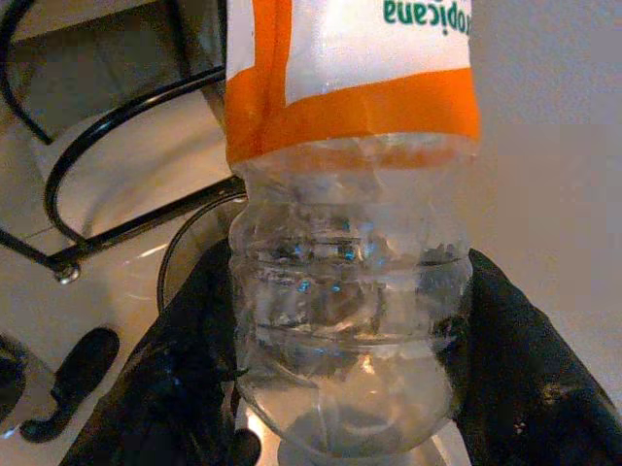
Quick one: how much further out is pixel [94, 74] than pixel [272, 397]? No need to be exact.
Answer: 72 cm
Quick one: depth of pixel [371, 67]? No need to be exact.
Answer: 6 cm
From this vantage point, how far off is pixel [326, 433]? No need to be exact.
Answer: 7 cm
